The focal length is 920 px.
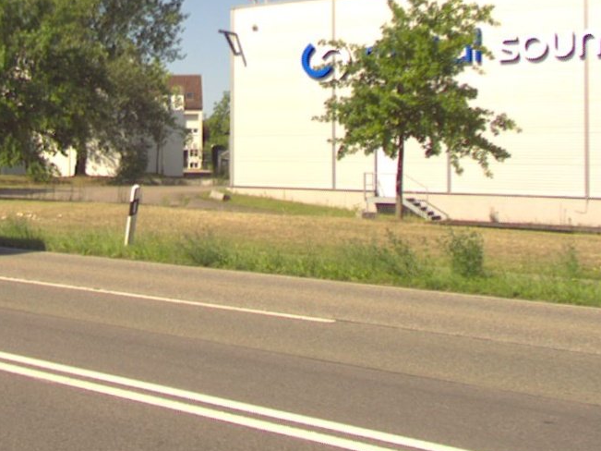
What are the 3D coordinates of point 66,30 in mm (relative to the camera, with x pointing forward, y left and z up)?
(27595, 7175, 5816)

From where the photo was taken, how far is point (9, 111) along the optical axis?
86.4ft

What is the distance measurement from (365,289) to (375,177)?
2966 centimetres

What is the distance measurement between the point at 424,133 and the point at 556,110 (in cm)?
1784

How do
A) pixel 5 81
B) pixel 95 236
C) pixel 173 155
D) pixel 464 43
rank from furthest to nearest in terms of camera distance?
pixel 173 155
pixel 5 81
pixel 464 43
pixel 95 236

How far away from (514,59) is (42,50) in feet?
63.1

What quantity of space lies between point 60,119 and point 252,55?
17295 mm

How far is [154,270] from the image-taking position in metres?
12.4

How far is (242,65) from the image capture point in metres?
43.4

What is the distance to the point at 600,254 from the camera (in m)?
15.6

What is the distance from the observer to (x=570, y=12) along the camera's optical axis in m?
36.7

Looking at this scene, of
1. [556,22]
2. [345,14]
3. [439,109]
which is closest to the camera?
[439,109]

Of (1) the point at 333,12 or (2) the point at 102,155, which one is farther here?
(2) the point at 102,155

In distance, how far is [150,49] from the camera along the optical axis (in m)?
57.1

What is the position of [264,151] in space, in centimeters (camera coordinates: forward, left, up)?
(4299, 171, 331)

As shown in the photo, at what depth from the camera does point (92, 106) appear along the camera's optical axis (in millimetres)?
30230

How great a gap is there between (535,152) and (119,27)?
26.6 m

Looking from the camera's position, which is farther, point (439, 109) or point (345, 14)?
point (345, 14)

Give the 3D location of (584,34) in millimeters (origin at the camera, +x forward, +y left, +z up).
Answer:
(36437, -10094, 6874)

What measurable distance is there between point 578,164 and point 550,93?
8.92 feet

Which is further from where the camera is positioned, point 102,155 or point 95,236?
point 102,155

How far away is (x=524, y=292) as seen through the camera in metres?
11.0

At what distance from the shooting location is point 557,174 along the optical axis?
122 ft
